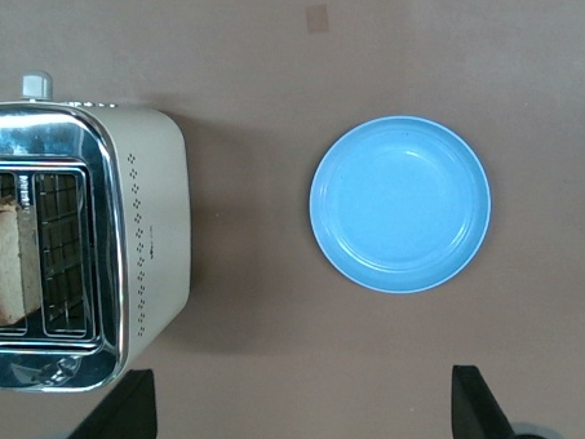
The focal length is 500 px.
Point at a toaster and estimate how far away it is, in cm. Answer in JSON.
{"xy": [94, 172], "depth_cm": 40.0}
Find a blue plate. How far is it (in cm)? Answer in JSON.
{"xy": [399, 202], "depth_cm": 56.7}
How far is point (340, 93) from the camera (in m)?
0.562
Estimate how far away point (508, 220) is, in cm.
57.2
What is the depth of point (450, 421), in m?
0.609
